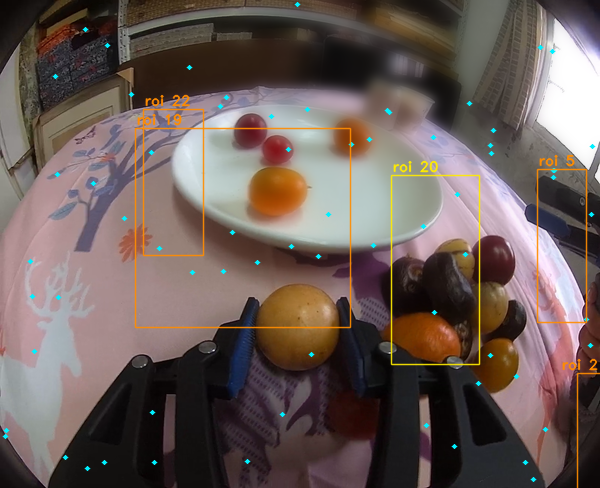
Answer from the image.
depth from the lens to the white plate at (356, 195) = 202 mm
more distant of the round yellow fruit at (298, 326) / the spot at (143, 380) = the round yellow fruit at (298, 326)
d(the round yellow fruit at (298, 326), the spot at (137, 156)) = 278 mm
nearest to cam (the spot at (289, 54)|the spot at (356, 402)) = the spot at (356, 402)
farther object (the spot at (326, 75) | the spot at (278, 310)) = the spot at (326, 75)
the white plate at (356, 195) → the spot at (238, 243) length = 115 mm
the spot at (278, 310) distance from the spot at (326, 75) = 1094 mm
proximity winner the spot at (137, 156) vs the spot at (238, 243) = the spot at (238, 243)
